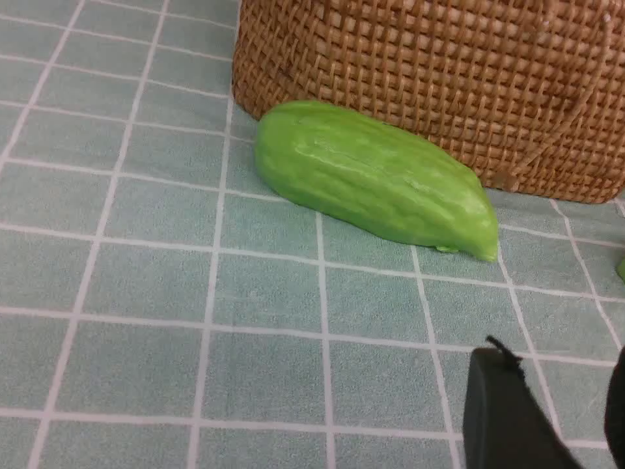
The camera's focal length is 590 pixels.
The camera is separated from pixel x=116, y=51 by 0.371 metres.
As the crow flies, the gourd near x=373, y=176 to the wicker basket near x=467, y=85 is 0.062 metres.
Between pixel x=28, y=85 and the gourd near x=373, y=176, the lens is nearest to the gourd near x=373, y=176.
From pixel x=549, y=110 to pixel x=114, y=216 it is 0.214 metres.
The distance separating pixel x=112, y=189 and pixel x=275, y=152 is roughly 0.081 metres.
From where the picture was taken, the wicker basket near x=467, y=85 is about 0.277 metres away.
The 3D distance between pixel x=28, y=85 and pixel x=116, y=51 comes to 0.062 metres.
